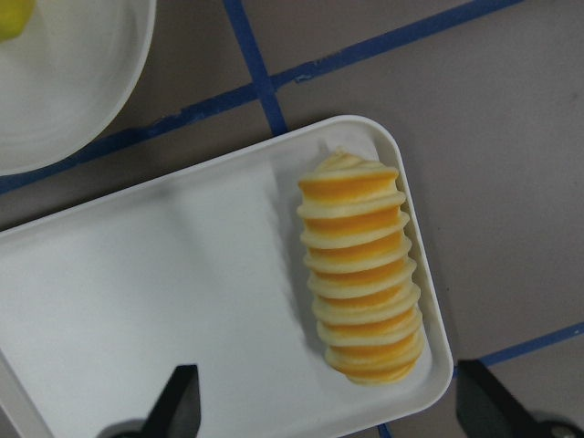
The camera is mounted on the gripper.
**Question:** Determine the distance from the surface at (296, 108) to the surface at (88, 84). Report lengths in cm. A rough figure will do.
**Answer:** 12 cm

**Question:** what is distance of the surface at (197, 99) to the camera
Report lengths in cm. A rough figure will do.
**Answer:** 25 cm

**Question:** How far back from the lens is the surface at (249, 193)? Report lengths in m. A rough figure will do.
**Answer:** 0.27 m

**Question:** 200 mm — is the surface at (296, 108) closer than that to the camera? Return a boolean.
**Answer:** false

